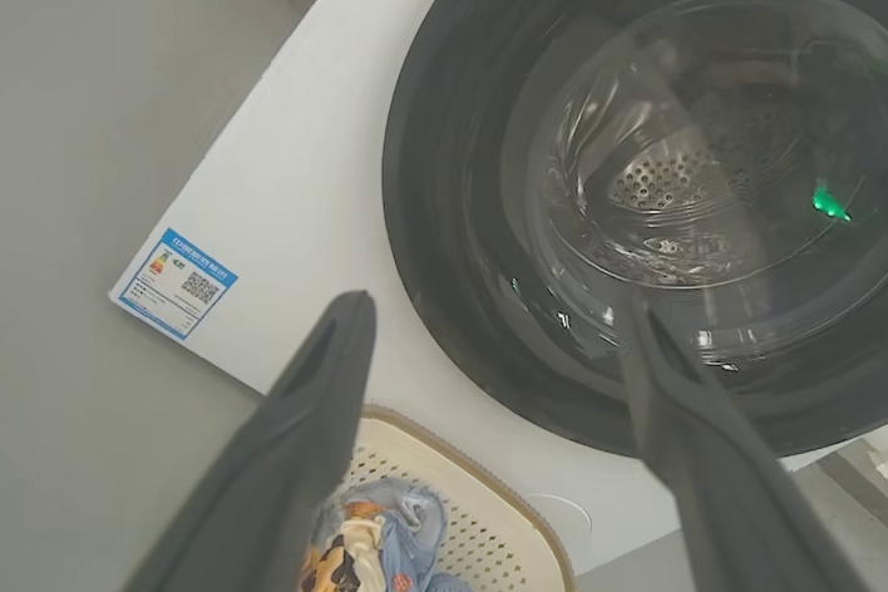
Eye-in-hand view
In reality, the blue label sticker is 0.067 metres wide.
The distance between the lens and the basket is 0.601 metres.
